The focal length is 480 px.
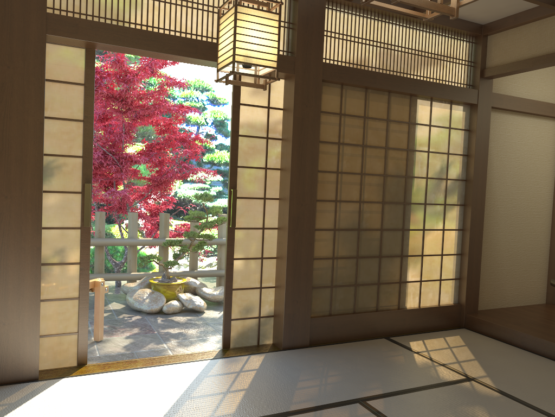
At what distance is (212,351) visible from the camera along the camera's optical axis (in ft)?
12.6

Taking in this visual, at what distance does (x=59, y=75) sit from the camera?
10.7ft

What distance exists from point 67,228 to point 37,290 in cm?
47

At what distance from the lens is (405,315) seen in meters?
4.55

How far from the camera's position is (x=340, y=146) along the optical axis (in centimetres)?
417

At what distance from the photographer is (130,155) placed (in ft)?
20.1

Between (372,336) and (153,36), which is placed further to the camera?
(372,336)

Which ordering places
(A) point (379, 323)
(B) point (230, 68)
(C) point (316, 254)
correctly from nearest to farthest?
1. (B) point (230, 68)
2. (C) point (316, 254)
3. (A) point (379, 323)

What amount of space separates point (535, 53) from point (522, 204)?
167cm

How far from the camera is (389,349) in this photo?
404 cm

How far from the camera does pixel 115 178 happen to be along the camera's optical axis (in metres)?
6.39

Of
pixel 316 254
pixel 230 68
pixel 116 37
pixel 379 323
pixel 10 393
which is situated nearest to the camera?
pixel 230 68

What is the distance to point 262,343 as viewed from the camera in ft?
13.4

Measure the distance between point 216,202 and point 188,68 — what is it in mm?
2813

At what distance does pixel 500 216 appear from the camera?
508 cm

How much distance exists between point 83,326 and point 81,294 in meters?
0.23

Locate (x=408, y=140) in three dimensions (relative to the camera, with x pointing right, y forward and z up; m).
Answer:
(1.22, 4.49, 0.63)

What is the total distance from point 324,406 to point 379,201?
2030mm

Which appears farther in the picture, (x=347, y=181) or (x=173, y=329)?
(x=173, y=329)

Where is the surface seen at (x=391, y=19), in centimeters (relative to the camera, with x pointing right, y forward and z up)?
(103, 432, 170)

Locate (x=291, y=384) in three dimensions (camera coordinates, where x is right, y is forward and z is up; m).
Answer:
(0.09, 3.25, -1.18)

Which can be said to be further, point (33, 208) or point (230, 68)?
point (33, 208)

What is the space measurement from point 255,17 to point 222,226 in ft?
15.2
